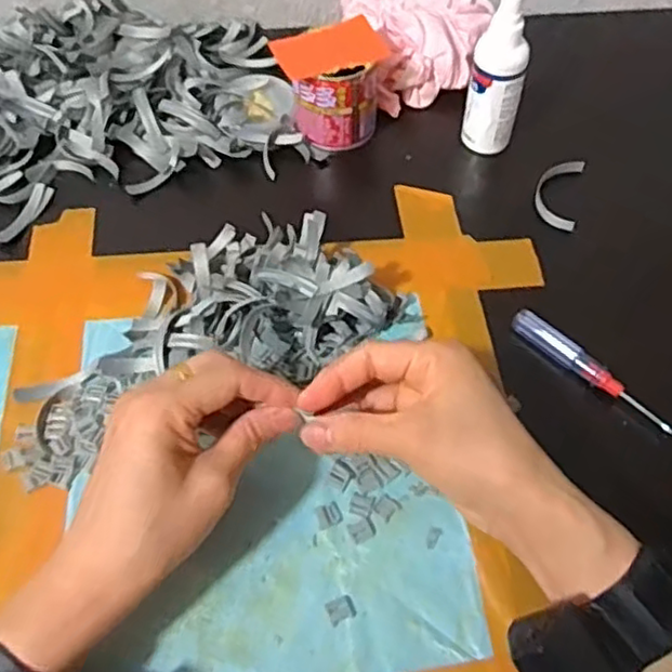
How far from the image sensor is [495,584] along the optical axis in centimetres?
38.5

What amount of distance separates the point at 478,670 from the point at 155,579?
0.167 metres

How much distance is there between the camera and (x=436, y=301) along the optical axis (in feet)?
1.578

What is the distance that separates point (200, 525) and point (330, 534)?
0.091 m

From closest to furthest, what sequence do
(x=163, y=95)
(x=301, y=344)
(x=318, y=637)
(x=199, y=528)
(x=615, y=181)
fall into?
1. (x=199, y=528)
2. (x=318, y=637)
3. (x=301, y=344)
4. (x=163, y=95)
5. (x=615, y=181)

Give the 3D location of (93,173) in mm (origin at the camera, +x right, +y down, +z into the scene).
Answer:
(-183, -124, 548)

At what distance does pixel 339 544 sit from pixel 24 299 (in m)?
0.269

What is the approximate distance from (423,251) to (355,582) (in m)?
0.229

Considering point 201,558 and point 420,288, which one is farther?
point 420,288

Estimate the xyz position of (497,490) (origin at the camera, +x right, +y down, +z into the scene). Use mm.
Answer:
(76, 73, 335)

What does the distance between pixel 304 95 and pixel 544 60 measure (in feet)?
0.876

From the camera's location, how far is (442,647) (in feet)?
1.217

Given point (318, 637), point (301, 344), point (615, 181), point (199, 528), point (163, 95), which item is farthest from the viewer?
point (615, 181)

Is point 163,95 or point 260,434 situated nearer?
point 260,434

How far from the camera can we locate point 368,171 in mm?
586

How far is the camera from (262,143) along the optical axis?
55.0cm

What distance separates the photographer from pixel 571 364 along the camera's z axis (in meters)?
0.449

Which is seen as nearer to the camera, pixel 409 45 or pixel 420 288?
pixel 420 288

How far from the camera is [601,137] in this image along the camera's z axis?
651mm

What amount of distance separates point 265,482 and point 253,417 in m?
0.056

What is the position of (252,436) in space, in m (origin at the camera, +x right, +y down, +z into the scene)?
(-0.041, 0.050, 0.366)

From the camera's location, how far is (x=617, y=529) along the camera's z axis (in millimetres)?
325

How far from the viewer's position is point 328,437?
0.365 metres
